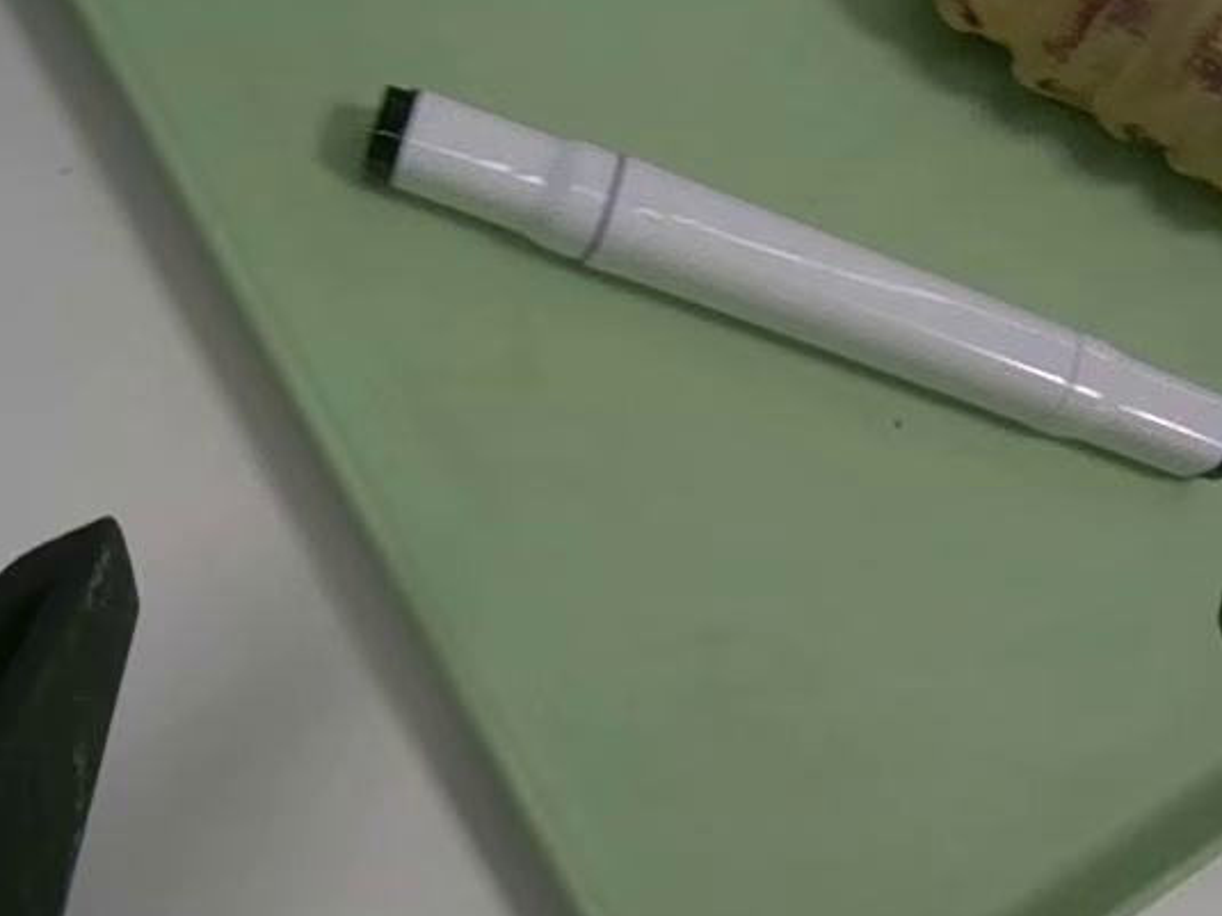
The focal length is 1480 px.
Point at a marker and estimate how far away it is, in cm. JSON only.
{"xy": [805, 279], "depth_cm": 23.0}
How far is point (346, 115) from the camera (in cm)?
23.0
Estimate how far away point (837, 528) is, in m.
0.241
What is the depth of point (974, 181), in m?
0.254
